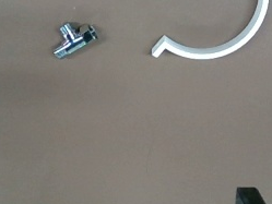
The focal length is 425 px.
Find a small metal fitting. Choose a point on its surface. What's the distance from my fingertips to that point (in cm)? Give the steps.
Where the fingertips would meet: pixel (113, 199), depth ≈ 16.4 cm
Small metal fitting: pixel (74, 38), depth ≈ 53.3 cm
Forward = object depth - fingertip depth = 53.3 - 16.4 = 36.9 cm
Right of the fingertips ≈ -7.1 cm
Down from the fingertips ≈ -6.3 cm
Distance = √(forward² + right² + down²) = √(36.9² + (-7.1)² + (-6.3)²) = 38.1 cm
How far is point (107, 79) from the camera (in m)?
0.563
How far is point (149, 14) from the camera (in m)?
0.542
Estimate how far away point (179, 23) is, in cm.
54.4
